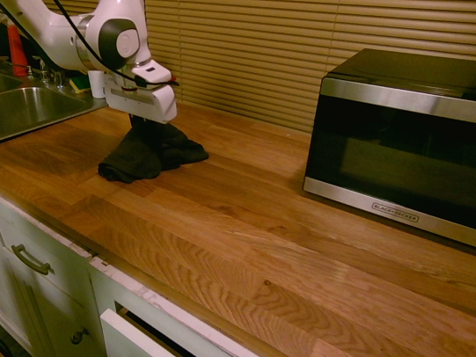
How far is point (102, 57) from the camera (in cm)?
58.2
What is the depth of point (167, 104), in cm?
69.7
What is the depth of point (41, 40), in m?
0.600
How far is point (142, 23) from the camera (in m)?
0.656
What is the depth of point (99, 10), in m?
0.594
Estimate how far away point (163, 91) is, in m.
0.690
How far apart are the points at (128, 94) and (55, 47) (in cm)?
18.6
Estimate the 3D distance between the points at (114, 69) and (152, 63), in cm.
11.9
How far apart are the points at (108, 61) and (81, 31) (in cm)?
6.4
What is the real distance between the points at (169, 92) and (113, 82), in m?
0.150
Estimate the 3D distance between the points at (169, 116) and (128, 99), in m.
0.116
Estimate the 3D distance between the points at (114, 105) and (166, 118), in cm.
17.2
